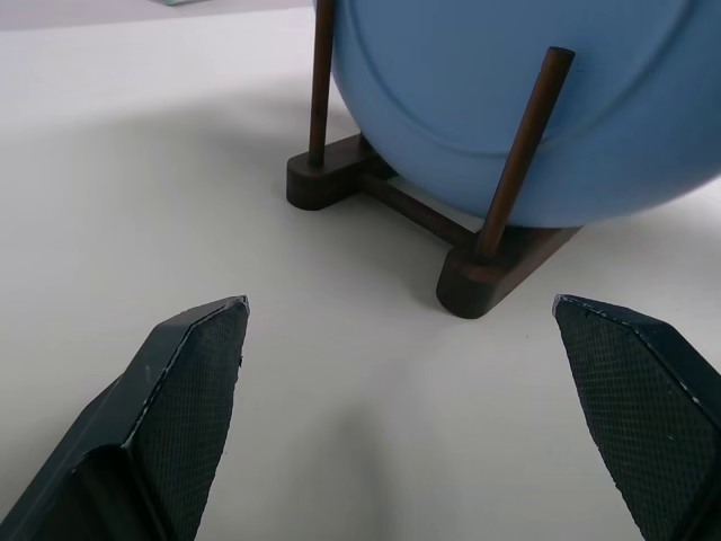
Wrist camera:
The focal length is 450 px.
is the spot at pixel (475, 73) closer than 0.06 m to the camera No.
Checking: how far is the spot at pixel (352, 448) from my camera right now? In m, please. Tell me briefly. Around 0.124 m.
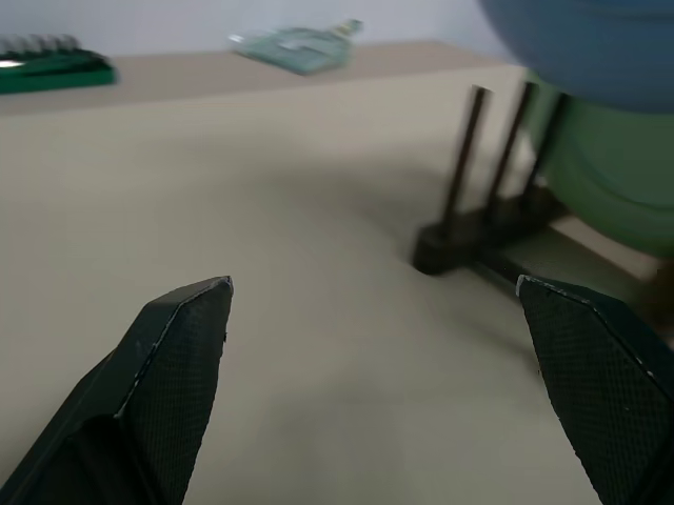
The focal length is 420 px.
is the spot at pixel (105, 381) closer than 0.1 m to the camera Yes.
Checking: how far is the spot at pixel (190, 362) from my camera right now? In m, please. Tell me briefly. Around 0.075 m.
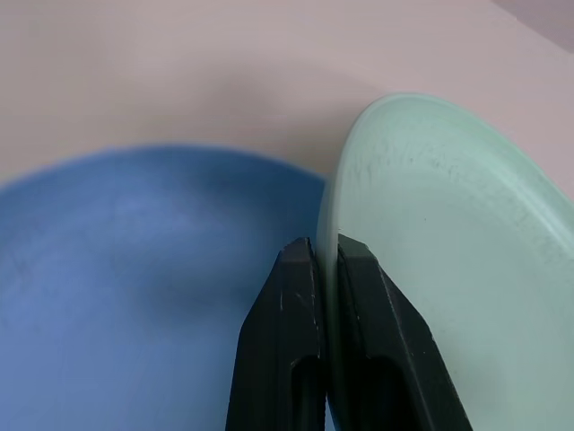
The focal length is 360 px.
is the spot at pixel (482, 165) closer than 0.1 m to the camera No.
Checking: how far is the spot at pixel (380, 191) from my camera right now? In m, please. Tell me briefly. Around 0.144 m.
